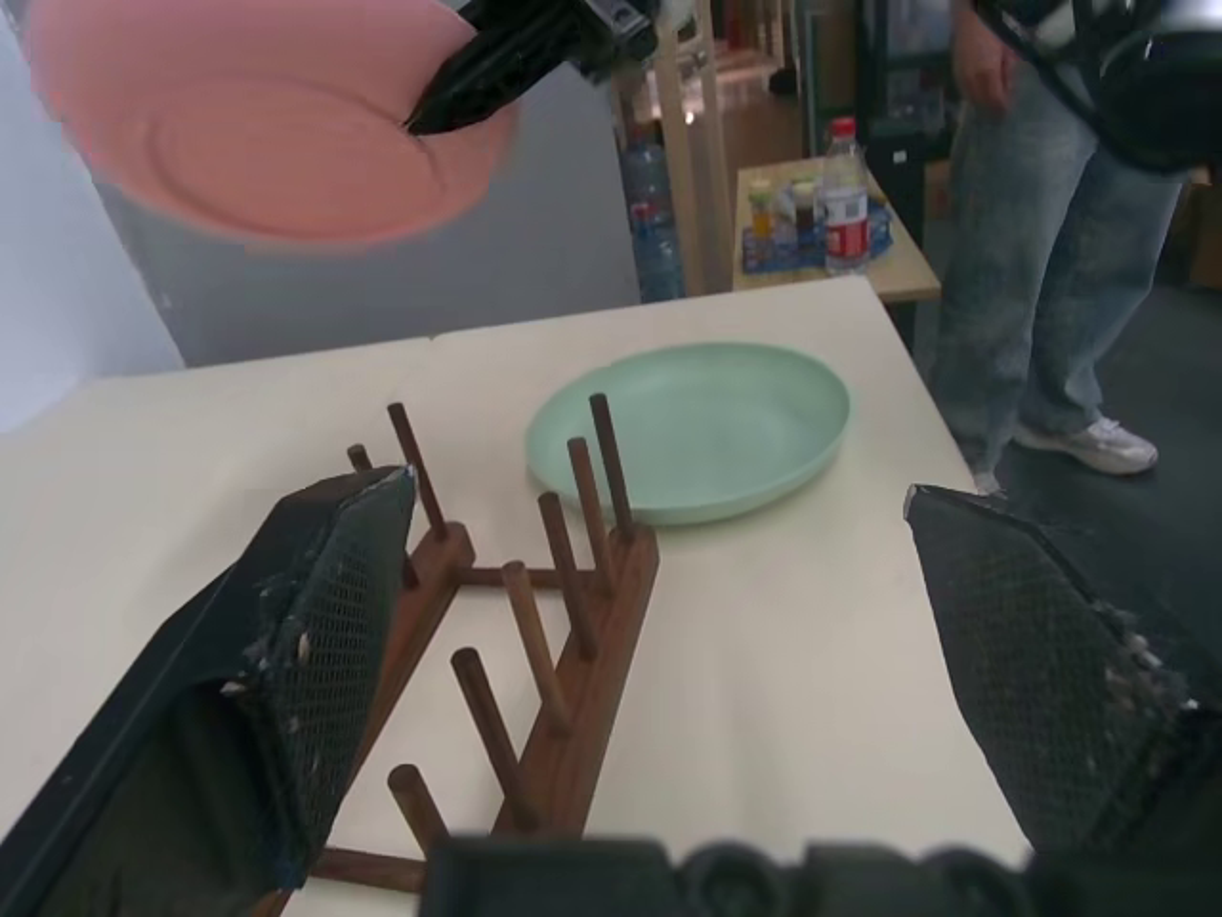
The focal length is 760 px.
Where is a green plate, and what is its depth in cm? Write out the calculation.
Pixel: (722, 425)
Edges: (528, 455), (849, 414)
Apparent size = sqrt((849 - 528)**2 + (455 - 414)**2) = 324 px
Real size ~ 18.1 cm
Distance from the camera = focal length * real size / apparent size = 760 * 18.1 / 324 = 42.5 cm
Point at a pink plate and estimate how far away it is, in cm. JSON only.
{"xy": [243, 115], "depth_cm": 28.2}
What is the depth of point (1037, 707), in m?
0.074
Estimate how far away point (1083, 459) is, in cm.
132.1
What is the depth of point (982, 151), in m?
0.934
